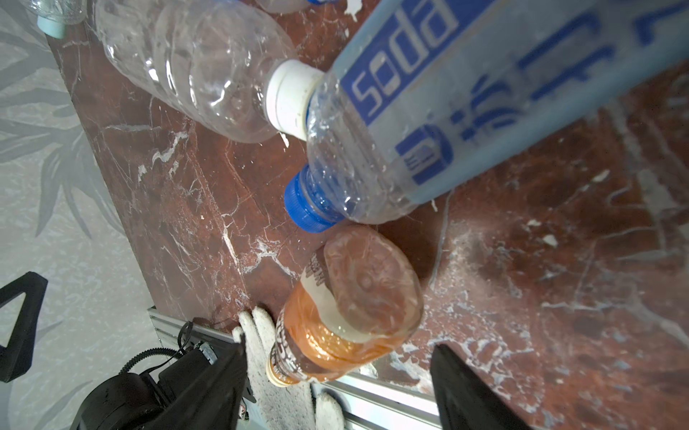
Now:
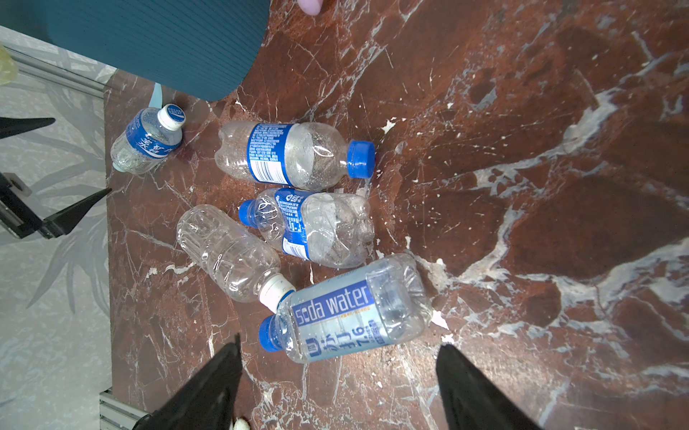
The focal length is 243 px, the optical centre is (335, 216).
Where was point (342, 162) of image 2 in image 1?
out of view
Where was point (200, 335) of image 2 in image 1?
[212, 233]
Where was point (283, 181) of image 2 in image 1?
out of view
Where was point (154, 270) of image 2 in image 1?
[142, 168]
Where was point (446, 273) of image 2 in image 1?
out of view
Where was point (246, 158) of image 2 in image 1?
out of view
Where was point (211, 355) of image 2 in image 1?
[231, 253]
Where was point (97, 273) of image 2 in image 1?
[100, 194]
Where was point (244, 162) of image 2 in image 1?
out of view
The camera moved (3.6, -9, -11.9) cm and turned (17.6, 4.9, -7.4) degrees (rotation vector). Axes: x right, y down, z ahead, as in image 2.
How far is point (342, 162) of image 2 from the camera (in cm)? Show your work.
In image 1: out of view, so can't triangulate
Depth ≈ 21.1 cm
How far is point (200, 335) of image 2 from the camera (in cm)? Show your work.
In image 1: (212, 233)
Lens distortion: small, but non-square pixels can throw off triangulation
Depth ≈ 36.5 cm
